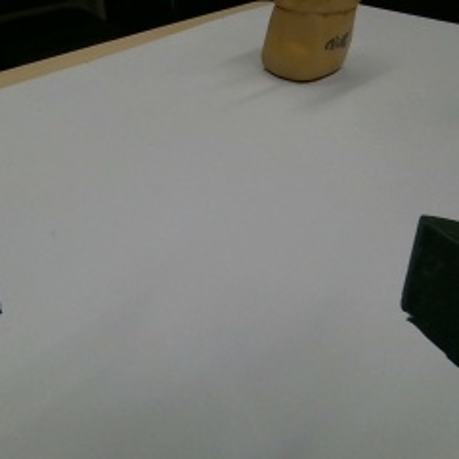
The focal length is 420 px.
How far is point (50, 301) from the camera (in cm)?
20.7
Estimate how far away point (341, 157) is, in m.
0.294
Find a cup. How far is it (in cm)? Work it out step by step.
Pixel: (308, 37)
Edge pixels: (268, 29), (349, 45)
Span in pixels = √((349 − 268)² + (45 − 29)²) = 83 px
Actual span ≈ 7.5 cm
Distance = focal length × actual span ÷ span in pixels = 420 × 7.5 ÷ 83 = 38.0 cm
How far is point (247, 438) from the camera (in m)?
0.155
